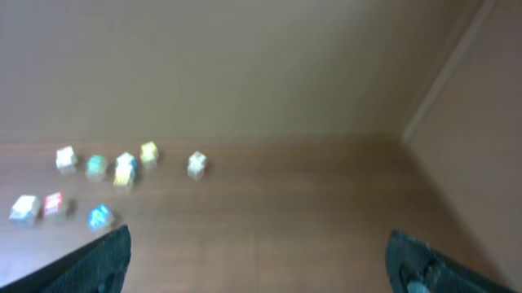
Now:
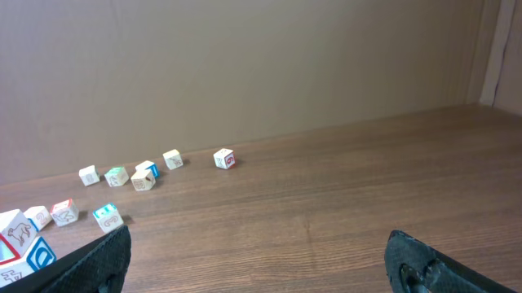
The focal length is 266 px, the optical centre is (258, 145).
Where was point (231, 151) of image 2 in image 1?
[204, 158]
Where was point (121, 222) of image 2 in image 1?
[107, 223]
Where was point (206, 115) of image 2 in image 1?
[181, 115]
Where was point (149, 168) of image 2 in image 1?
[131, 164]
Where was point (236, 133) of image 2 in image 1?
[206, 132]
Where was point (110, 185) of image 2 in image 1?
[88, 173]
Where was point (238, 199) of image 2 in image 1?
[208, 211]
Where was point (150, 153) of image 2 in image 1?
[122, 137]
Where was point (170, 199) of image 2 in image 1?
[149, 202]
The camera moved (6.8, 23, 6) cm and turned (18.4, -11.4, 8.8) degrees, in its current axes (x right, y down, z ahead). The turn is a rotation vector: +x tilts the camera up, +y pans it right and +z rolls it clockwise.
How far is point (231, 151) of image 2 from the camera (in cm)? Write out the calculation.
Match in image 1: (204, 158)
Lens distortion: small
Corrected for the turn = (204, 158) rotated by (-18.4, 11.4, -8.8) degrees = (266, 252)
Parallax in y = 252 - 151 = 101 px
Pixels from centre = 252 - 145 = 107 px
Depth = (focal length * move down - pixels from centre * move ahead) / parallax = (266 * 23 - 107 * 6) / 101 = (6118 - 642) / 101 = 5476 / 101 = 54.2 cm
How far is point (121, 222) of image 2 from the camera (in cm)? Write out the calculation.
Match in image 1: (107, 223)
Lens distortion: small
Corrected for the turn = (107, 223) rotated by (-18.4, 11.4, -8.8) degrees = (173, 338)
Parallax in y = 338 - 222 = 116 px
Pixels from centre = 338 - 145 = 193 px
Depth = (focal length * move down - pixels from centre * move ahead) / parallax = (266 * 23 - 193 * 6) / 116 = (6118 - 1158) / 116 = 4960 / 116 = 42.8 cm
